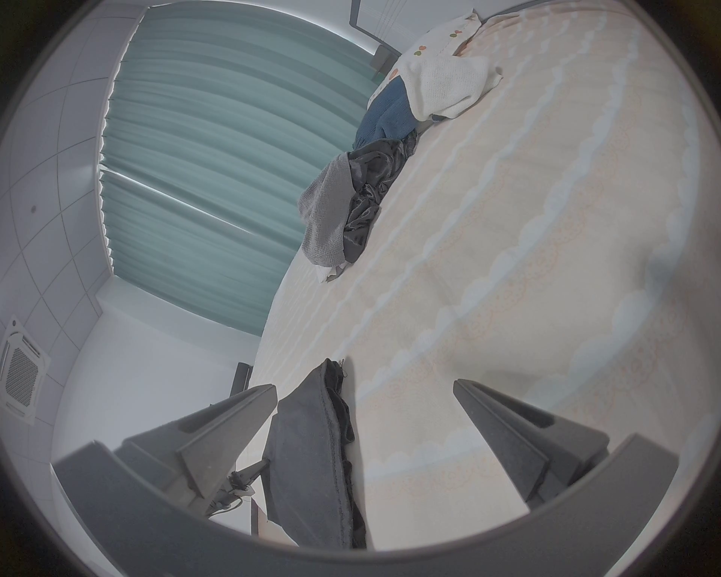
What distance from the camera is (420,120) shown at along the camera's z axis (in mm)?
255

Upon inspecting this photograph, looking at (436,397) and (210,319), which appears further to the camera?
(210,319)

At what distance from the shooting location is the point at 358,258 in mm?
329

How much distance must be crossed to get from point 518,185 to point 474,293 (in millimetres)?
93

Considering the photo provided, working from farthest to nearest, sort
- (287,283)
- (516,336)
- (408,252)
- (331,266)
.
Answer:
1. (287,283)
2. (331,266)
3. (408,252)
4. (516,336)

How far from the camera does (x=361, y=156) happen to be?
31.0 cm

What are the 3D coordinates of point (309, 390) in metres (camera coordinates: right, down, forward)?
(-0.063, 0.125, 0.221)

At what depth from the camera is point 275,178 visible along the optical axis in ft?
4.369

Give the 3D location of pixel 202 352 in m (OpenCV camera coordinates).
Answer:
(-2.113, 0.841, 2.093)

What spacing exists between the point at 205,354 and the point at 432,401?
3.052m

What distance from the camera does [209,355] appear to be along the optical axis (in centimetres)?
215.0

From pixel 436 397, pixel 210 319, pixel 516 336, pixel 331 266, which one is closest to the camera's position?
pixel 516 336

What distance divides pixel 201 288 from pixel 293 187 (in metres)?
1.697

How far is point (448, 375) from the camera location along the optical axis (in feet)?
0.388

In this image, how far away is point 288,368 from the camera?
45.3 centimetres

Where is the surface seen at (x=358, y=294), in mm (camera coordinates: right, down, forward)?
(-2, 7, 278)

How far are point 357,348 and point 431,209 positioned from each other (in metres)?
0.182

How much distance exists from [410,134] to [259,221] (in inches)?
63.94

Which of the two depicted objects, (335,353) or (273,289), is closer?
(335,353)

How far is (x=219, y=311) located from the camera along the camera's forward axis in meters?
2.244

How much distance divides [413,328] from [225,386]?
3132mm

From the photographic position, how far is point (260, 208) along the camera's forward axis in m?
1.475
